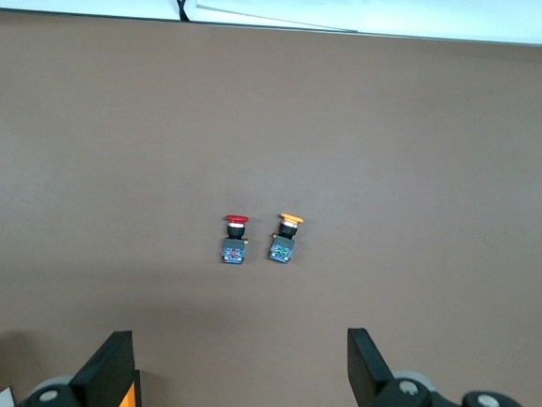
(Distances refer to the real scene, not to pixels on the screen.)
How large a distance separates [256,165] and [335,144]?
0.464 ft

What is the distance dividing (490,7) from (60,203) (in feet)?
2.718

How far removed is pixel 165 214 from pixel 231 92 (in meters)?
0.238

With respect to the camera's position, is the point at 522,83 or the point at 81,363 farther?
the point at 522,83

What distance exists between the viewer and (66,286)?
597 millimetres

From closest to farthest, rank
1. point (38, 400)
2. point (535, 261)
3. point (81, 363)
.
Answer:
point (38, 400) < point (81, 363) < point (535, 261)

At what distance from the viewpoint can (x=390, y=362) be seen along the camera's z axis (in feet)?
2.016

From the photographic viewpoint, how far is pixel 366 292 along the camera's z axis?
0.619 meters

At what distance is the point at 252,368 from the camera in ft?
1.980

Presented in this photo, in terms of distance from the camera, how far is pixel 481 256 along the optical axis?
24.84 inches

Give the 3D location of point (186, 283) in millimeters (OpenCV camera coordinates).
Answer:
(-142, 134, 606)

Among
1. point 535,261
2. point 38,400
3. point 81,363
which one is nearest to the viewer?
point 38,400

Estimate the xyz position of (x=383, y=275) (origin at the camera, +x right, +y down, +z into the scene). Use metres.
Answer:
(0.192, 0.123, 0.622)

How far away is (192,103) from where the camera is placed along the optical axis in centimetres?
62.3

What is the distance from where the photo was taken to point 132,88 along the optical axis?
0.620m

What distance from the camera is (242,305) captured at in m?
0.609

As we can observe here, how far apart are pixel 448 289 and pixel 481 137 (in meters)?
0.271

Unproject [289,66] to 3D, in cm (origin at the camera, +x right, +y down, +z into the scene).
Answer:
(3.3, -24.0, 63.5)

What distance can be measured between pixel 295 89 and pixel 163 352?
49.8 centimetres

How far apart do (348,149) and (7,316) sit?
638 mm

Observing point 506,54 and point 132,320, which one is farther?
point 506,54

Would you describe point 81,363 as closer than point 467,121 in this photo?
Yes

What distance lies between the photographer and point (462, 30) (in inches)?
25.62
